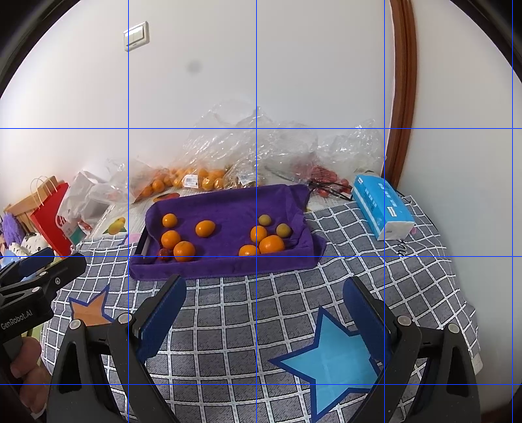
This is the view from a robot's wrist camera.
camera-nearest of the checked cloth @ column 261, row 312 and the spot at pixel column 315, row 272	the checked cloth @ column 261, row 312
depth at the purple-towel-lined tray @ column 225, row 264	31 centimeters
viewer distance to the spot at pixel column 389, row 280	29 centimeters
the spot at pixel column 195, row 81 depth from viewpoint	43 centimeters
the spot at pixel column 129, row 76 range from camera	38 centimeters
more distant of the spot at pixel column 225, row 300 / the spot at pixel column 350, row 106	the spot at pixel column 350, row 106
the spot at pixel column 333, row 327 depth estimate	25 centimeters
